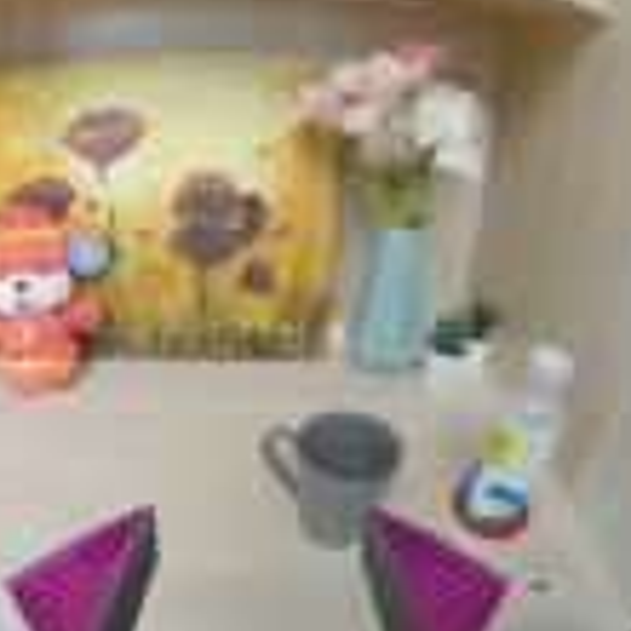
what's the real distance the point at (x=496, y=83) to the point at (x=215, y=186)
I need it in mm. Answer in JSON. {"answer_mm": 430}
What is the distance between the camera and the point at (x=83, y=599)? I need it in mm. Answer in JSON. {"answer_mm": 91}
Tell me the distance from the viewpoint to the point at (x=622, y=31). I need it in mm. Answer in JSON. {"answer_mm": 364}
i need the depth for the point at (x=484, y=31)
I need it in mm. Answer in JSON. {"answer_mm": 602}
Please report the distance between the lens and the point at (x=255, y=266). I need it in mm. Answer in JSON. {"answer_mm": 628}
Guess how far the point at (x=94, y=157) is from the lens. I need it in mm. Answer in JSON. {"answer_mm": 561}
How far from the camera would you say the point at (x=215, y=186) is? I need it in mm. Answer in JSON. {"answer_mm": 595}
